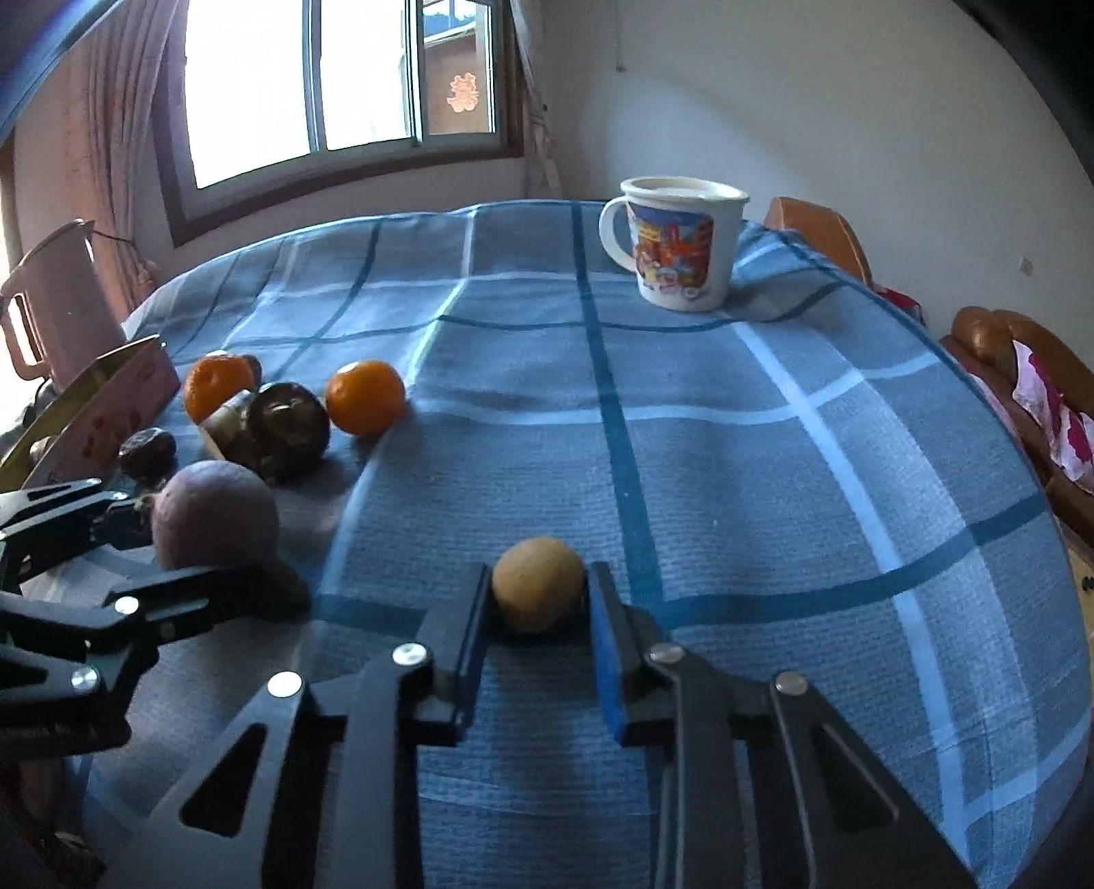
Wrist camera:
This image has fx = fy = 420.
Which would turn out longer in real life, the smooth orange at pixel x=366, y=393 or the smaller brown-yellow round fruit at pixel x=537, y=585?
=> The smooth orange.
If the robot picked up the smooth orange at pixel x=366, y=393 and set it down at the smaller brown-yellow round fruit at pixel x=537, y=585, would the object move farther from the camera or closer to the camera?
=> Closer.
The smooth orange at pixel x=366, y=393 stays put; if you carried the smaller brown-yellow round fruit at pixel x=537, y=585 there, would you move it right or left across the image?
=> Left.
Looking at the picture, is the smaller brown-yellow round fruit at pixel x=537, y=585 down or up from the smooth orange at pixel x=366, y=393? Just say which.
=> Down.
